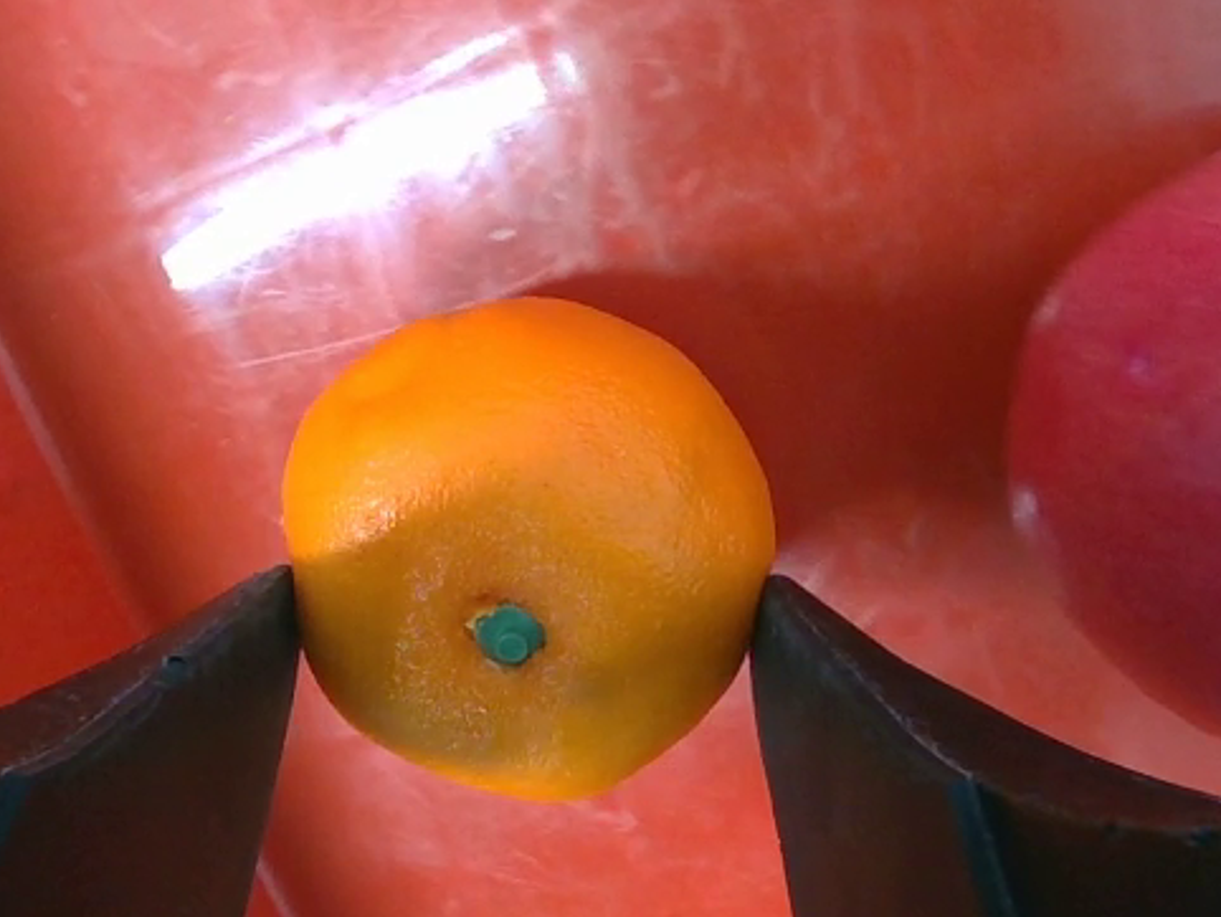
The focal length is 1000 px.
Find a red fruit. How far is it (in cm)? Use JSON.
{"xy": [1181, 391], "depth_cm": 10.4}
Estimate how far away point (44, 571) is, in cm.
19.7
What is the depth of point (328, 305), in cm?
18.1
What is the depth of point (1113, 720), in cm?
17.2
